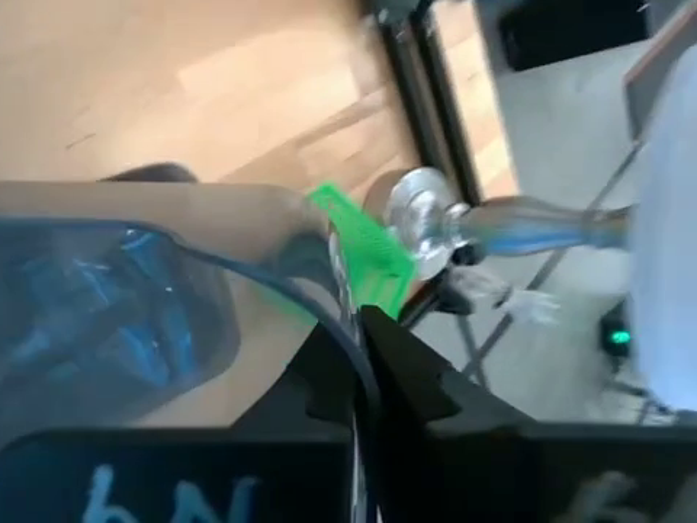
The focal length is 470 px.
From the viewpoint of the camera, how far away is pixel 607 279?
3324 millimetres

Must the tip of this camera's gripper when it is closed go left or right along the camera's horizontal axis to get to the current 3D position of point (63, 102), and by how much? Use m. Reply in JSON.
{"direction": "left", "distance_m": 0.200}

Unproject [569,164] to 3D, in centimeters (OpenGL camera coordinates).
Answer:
(116.3, 51.1, -259.8)

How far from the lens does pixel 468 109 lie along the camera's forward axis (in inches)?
24.40

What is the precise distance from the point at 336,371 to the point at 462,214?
44.0cm

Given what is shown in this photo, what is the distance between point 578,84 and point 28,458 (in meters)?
3.019

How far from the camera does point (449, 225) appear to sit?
0.500 metres

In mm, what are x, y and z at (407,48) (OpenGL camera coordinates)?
(64, 236, -529)

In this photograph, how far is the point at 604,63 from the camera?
9.228ft

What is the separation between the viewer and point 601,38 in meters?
2.033

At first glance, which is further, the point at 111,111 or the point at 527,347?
the point at 527,347

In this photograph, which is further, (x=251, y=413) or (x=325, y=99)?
(x=325, y=99)

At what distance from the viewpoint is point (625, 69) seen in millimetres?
3003

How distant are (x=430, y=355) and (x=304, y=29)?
44.2cm

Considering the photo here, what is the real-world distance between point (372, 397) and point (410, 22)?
0.531 metres

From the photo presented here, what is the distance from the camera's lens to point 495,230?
0.459m

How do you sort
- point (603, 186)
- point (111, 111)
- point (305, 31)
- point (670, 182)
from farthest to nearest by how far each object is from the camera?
point (603, 186) → point (305, 31) → point (111, 111) → point (670, 182)

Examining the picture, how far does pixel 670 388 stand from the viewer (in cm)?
31.0

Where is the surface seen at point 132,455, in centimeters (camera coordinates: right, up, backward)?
(-1.6, -1.4, -3.3)

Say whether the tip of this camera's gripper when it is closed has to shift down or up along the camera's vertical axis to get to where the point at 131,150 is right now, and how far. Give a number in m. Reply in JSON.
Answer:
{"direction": "up", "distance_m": 0.104}

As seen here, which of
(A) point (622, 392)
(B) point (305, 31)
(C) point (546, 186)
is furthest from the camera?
(A) point (622, 392)

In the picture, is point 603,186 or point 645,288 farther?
point 603,186

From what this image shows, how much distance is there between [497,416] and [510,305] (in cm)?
60.8

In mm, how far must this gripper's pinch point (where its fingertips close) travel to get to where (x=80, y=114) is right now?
310

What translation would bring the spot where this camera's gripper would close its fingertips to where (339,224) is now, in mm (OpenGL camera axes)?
(-10, 55, -350)

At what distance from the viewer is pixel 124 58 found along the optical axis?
1.108 ft

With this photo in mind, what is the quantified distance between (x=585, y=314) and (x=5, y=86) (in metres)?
3.362
